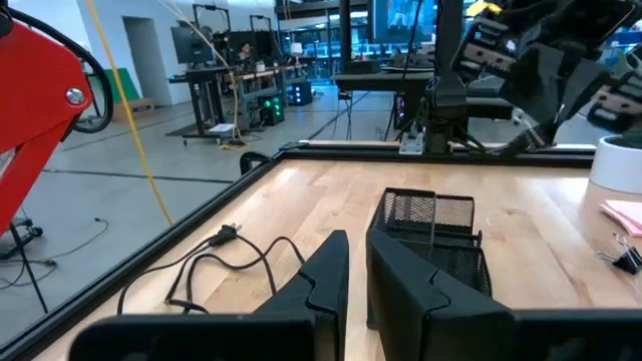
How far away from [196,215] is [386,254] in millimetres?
483

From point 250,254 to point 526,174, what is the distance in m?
0.53

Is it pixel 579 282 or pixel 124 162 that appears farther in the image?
pixel 124 162

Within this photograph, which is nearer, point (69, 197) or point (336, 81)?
point (336, 81)

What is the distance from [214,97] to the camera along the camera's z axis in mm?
4045

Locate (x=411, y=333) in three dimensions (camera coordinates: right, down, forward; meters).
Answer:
(0.018, 0.031, 0.066)

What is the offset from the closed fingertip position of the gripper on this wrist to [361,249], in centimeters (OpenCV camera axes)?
(4.0, 6.6, 31.7)

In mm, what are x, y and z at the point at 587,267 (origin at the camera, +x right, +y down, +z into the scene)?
(296, 93, 361)

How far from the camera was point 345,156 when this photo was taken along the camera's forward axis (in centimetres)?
76.5

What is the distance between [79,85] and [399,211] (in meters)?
0.37

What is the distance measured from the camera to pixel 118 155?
389.9cm

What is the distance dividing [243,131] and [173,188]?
165.1 cm

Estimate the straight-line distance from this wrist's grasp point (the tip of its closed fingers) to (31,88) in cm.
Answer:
14.0

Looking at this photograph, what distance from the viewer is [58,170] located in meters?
3.48

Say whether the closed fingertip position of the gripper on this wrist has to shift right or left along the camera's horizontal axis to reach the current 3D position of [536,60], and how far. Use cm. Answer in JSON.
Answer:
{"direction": "right", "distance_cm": 18.2}

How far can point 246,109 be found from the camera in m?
4.26

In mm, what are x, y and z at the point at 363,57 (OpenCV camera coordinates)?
(165, -524, 1342)

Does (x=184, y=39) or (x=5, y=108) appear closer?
(x=5, y=108)

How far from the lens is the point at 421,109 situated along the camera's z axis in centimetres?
70.5

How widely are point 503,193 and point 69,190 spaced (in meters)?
3.54

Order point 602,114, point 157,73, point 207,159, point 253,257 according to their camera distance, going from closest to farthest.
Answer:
point 602,114 → point 253,257 → point 207,159 → point 157,73

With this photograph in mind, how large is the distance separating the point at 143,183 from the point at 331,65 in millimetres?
3075

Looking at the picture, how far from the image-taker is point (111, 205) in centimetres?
258.1

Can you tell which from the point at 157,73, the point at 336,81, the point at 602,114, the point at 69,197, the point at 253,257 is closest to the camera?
the point at 602,114

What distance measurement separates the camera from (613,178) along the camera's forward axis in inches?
20.86

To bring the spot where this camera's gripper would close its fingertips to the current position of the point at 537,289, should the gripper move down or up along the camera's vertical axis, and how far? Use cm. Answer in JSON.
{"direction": "down", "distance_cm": 9.1}

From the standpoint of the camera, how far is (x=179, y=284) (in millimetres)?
376
